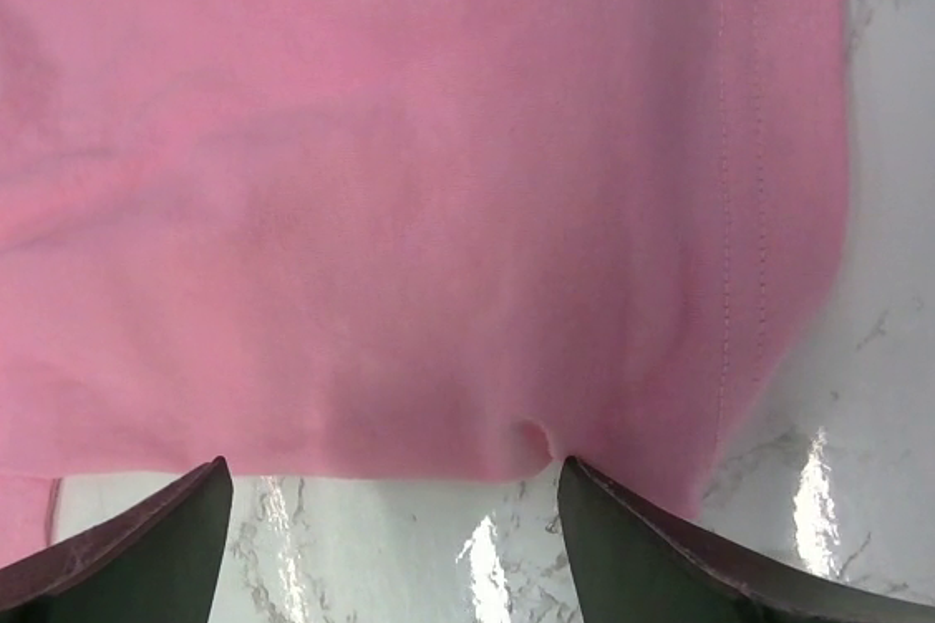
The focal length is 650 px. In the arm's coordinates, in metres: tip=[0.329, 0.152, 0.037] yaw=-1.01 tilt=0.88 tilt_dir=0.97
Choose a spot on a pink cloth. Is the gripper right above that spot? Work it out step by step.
Pink cloth: at (358, 232)
Where the gripper would land: (432, 460)
Error right in the picture ≈ -0.020 m
Error up in the picture ≈ 0.060 m
Picture right, in the arm's axes = (cos(yaw), sin(yaw)) = (cos(-1.01), sin(-1.01)) = (0.532, -0.847)
Picture up, in the arm's axes = (-sin(yaw), cos(yaw)) = (0.847, 0.532)
Move = error right * picture right + error up * picture up = -0.020 * (0.532, -0.847) + 0.060 * (0.847, 0.532) = (0.040, 0.049) m
Target = tip + move = (0.329, 0.152) + (0.040, 0.049) = (0.369, 0.201) m
Length of the move = sqrt(0.040^2 + 0.049^2) = 0.063 m
Lined up (within 0.02 m)? 0.063 >= 0.02, so no
